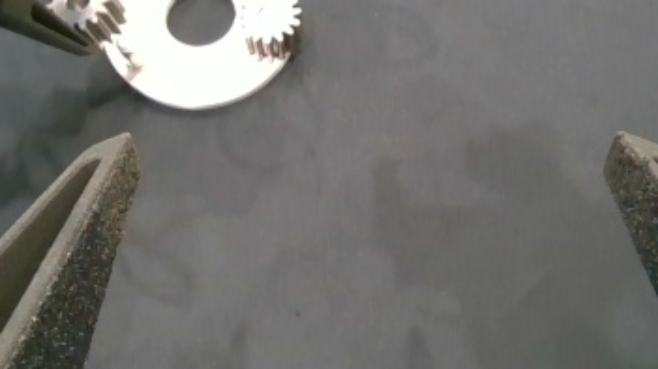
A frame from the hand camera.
<question>How do the disc @ (177, 79) and the surface at (75, 263) compare, which is closer to the camera?
A. the surface at (75, 263) B. the disc @ (177, 79)</question>
<answer>A</answer>
<question>Is it more than 190 mm from the camera to the surface at (508, 253)?
A. Yes B. No</question>
<answer>A</answer>
<question>i need the depth for the surface at (149, 354)
A. 719 mm B. 1416 mm C. 366 mm D. 186 mm</question>
<answer>C</answer>
<question>What's the camera's distance to the surface at (156, 111)?
A. 1952 mm B. 412 mm C. 1162 mm D. 692 mm</question>
<answer>B</answer>
<question>Estimate the distance that separates the surface at (75, 263) and the disc @ (177, 79).
A. 549 mm B. 333 mm C. 202 mm D. 903 mm</question>
<answer>B</answer>
<question>the depth at the surface at (280, 293)?
A. 376 mm B. 641 mm C. 1092 mm</question>
<answer>A</answer>
<question>Give me the depth of the surface at (302, 251).
A. 383 mm B. 225 mm</question>
<answer>A</answer>
